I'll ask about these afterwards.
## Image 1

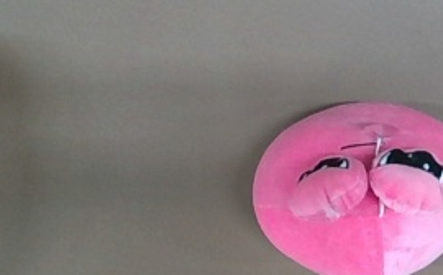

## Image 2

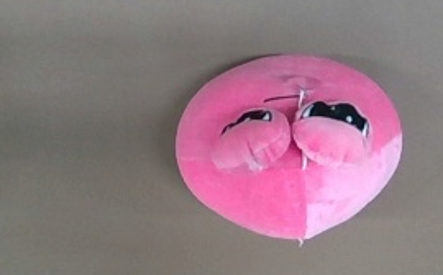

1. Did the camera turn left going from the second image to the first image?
yes
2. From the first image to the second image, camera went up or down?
down
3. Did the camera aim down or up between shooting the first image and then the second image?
down
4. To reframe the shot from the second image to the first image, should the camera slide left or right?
left
